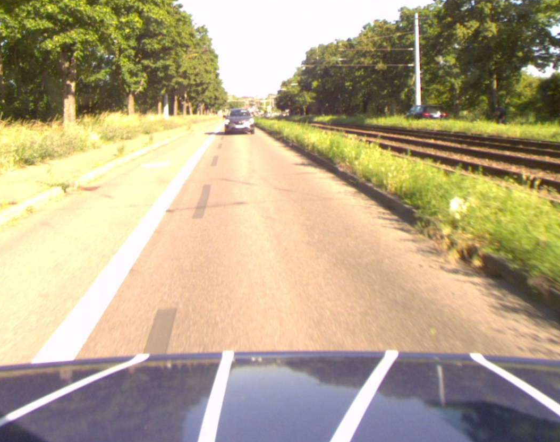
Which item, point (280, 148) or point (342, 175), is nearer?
point (342, 175)

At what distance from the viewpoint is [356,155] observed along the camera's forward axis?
1036 centimetres

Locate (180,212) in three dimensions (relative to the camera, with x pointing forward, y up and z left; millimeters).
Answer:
(7760, 148, 1623)

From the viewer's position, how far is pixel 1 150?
10673mm

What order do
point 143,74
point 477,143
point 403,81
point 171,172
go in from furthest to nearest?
1. point 403,81
2. point 143,74
3. point 477,143
4. point 171,172

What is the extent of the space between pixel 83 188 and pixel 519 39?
1162 inches

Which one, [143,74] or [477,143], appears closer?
[477,143]

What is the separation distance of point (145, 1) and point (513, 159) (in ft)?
44.3

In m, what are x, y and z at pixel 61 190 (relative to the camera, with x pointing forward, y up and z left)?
(8.96, 0.56, 4.19)

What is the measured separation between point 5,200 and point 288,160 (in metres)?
8.40

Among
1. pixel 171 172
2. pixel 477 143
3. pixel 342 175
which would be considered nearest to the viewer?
pixel 342 175

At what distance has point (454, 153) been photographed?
45.8 feet

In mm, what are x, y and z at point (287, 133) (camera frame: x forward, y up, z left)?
(21673, 3991, -232)

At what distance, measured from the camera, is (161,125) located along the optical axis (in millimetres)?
32963

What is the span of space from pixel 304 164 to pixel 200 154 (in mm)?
4868

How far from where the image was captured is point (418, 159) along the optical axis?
12.4m

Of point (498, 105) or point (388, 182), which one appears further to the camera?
point (498, 105)

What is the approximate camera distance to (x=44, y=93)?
24463 mm

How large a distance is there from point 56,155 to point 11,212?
4897 millimetres

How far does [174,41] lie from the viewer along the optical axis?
92.5 ft

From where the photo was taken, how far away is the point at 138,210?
8.05 meters

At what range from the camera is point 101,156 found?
15.2 meters

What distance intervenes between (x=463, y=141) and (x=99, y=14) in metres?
14.5
